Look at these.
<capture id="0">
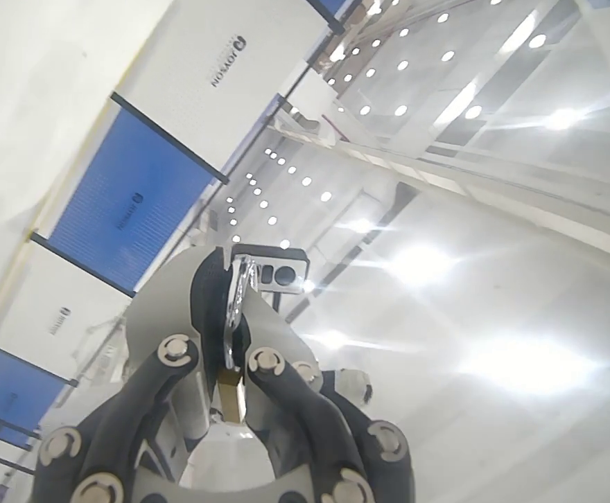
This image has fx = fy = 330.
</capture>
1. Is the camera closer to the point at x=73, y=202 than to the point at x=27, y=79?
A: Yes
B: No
B
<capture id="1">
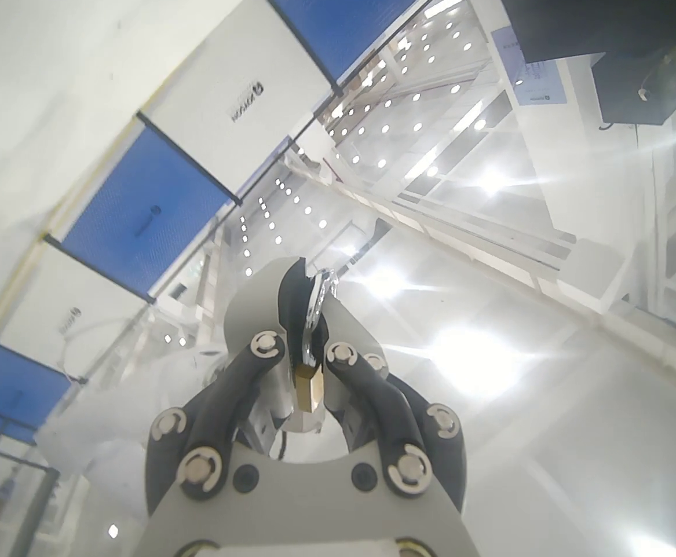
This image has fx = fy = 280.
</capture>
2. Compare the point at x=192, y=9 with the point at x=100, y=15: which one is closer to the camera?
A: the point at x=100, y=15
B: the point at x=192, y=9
A
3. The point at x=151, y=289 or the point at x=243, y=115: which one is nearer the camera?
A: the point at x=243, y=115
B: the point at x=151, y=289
A
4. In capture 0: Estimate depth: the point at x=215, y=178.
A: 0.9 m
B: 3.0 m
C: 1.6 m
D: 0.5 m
B
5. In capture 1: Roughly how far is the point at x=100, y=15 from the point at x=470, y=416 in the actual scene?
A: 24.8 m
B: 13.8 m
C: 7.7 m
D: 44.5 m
C
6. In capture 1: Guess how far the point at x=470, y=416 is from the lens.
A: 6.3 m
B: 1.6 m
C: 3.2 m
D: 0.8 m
A
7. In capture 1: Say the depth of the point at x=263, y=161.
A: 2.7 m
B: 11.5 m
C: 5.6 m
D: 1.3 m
A
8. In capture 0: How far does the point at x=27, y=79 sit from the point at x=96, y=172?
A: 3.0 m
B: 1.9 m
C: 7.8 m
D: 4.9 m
A
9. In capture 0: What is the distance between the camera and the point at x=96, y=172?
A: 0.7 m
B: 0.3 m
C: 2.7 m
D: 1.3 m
C
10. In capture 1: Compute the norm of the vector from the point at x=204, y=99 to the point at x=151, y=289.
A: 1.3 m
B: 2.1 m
B
